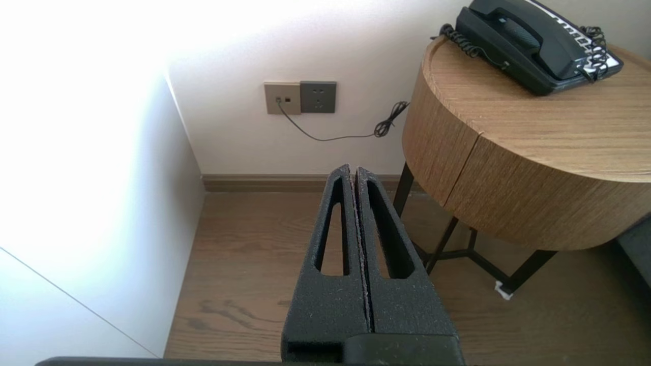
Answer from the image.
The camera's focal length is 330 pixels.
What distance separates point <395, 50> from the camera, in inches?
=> 29.0 in
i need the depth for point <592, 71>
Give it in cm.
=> 46.7 cm
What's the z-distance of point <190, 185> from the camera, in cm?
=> 95.0 cm
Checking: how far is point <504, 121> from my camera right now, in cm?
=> 43.5 cm
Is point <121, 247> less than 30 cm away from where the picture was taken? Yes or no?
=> no
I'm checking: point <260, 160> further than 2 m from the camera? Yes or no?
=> no
